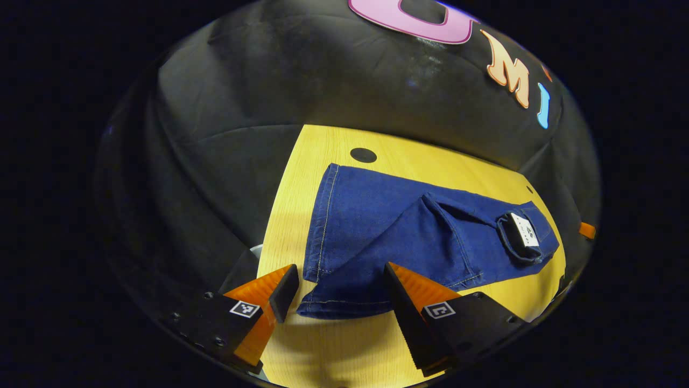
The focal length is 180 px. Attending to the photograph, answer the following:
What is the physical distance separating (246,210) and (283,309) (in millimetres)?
464

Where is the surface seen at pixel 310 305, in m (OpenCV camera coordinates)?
(-0.034, 0.118, 0.136)

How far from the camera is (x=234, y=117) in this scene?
309 millimetres

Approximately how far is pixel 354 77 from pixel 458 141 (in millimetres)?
373

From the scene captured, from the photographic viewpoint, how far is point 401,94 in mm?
316

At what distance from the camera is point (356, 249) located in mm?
199

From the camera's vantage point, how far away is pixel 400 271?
12.7 centimetres

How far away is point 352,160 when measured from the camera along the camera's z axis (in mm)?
336

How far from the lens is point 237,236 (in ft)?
1.638

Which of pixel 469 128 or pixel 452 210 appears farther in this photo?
pixel 469 128

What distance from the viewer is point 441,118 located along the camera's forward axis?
365 millimetres

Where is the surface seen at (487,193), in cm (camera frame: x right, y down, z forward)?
(39.4, -1.7, 35.4)

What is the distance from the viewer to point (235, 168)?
0.391 metres

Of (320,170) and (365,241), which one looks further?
(320,170)

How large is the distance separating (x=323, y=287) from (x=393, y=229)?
0.121 metres

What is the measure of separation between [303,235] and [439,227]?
0.614ft

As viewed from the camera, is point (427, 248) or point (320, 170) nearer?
point (427, 248)
